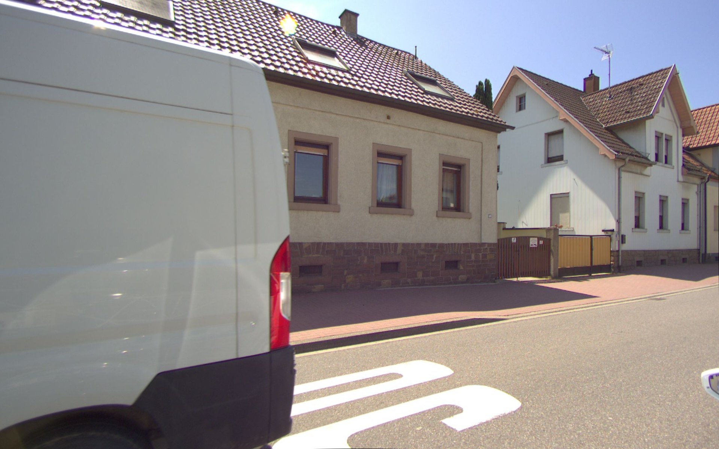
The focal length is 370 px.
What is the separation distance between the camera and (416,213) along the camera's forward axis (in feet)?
32.5

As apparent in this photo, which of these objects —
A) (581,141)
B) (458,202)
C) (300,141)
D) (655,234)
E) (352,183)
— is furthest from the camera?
(655,234)

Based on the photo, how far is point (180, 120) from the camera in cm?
181

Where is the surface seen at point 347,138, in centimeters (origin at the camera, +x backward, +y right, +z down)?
(-230, -9, -53)

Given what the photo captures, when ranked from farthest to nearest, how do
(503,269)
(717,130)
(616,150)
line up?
1. (717,130)
2. (616,150)
3. (503,269)

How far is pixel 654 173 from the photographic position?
56.8 ft

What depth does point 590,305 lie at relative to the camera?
791 centimetres

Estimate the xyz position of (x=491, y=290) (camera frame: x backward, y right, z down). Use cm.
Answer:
(-921, 324, 153)

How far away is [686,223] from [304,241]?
80.3 feet

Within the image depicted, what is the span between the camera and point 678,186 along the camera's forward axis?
738 inches

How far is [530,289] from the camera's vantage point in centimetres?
967

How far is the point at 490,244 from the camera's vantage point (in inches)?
451

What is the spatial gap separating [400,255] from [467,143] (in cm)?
402

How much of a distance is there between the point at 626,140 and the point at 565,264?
7.78 meters

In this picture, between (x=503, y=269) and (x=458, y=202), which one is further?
(x=503, y=269)

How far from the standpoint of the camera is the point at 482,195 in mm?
11259

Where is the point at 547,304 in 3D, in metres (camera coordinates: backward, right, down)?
(-7.99, 4.01, 1.61)

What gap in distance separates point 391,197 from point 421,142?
1.65 m

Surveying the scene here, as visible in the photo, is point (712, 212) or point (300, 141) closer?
point (300, 141)

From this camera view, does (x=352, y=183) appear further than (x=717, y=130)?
No

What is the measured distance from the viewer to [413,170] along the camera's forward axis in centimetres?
986

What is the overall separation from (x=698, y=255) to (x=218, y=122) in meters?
25.9

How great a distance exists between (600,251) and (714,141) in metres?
12.6
